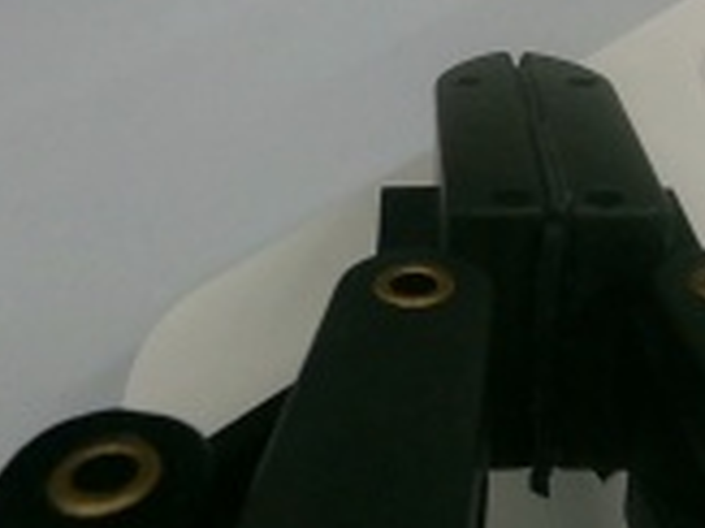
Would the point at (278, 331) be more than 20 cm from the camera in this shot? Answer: no
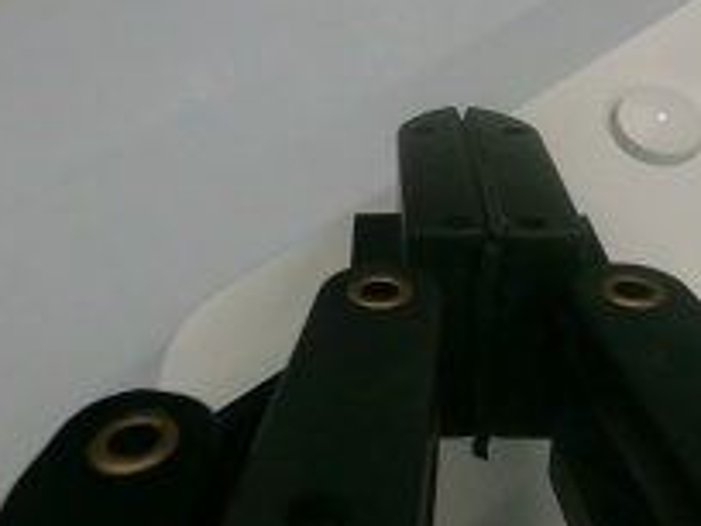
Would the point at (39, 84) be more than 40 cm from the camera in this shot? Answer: no
